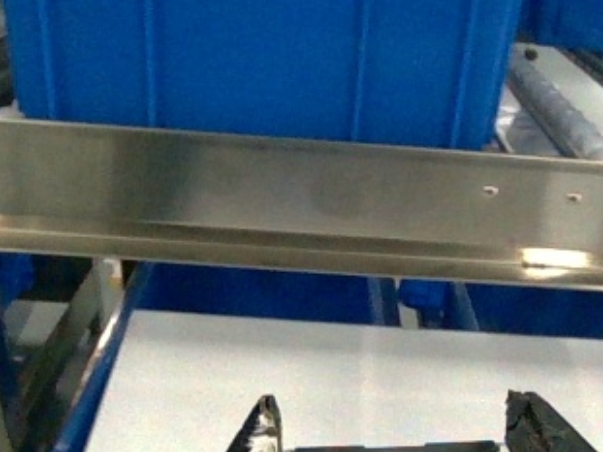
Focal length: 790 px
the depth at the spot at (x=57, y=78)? 50.9 cm
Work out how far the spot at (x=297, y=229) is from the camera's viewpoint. 53.9 cm
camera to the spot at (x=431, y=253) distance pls 54.9 cm
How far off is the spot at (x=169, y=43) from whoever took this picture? 49.5 cm
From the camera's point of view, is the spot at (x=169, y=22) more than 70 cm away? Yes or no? No
